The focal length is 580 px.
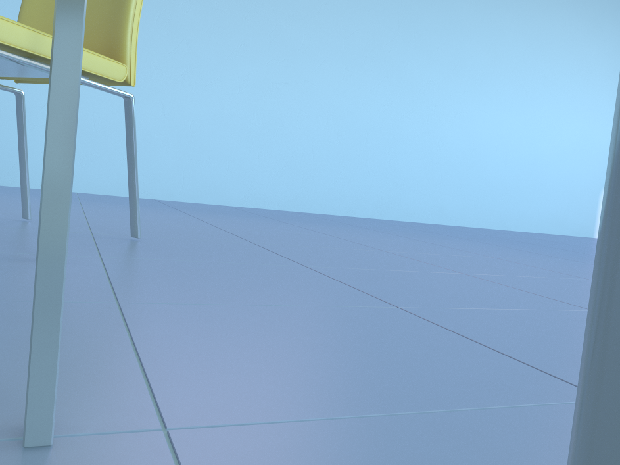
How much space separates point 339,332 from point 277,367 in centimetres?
16

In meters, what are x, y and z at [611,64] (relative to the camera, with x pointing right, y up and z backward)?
(2.17, 1.21, -4.21)

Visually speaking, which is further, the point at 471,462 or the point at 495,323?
the point at 495,323

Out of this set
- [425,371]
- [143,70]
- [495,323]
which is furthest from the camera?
[143,70]

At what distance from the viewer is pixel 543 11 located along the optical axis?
3960mm

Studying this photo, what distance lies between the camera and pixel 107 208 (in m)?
2.12

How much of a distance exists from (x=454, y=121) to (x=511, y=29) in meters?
0.78

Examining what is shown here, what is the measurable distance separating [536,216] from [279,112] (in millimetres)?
1938

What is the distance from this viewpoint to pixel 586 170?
161 inches

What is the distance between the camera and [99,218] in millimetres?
1711

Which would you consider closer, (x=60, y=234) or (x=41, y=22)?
(x=60, y=234)

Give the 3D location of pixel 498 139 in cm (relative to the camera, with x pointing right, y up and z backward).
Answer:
(123, 61, -382)

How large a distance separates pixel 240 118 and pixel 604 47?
2764 millimetres

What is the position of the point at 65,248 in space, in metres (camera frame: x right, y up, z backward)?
(-0.13, -0.01, -0.32)

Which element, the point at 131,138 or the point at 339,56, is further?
the point at 339,56

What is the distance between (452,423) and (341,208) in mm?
3083

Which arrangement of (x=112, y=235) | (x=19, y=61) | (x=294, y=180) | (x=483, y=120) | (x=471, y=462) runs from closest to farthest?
(x=471, y=462) < (x=19, y=61) < (x=112, y=235) < (x=294, y=180) < (x=483, y=120)

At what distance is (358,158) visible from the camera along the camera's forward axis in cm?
350

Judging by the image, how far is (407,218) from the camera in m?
3.65

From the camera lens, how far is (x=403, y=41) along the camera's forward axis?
11.5 ft

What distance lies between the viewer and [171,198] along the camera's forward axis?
3.15 meters

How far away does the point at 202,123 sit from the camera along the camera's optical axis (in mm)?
3163

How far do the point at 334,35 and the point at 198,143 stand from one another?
1014mm
